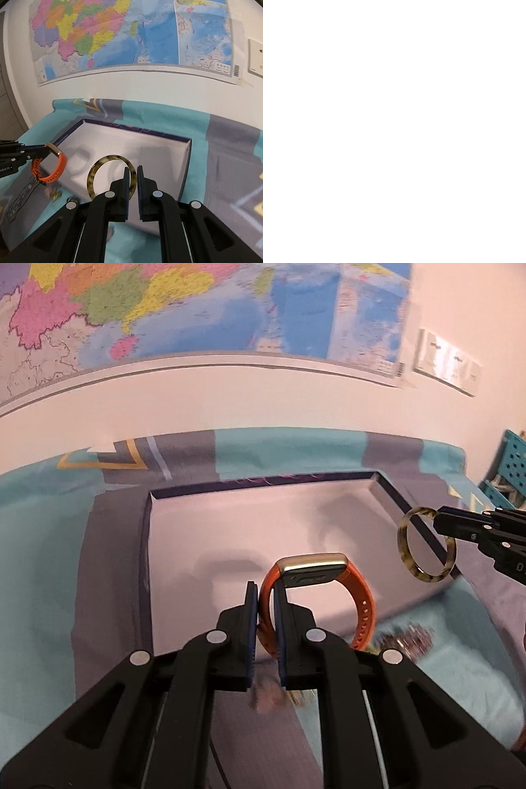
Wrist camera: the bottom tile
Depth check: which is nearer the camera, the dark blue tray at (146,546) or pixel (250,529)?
dark blue tray at (146,546)
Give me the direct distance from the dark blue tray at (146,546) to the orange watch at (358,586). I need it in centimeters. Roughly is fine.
17
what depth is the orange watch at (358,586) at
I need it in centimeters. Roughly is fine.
13
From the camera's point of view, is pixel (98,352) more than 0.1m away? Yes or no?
yes
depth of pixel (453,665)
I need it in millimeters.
158
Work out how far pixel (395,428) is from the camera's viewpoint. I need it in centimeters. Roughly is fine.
40
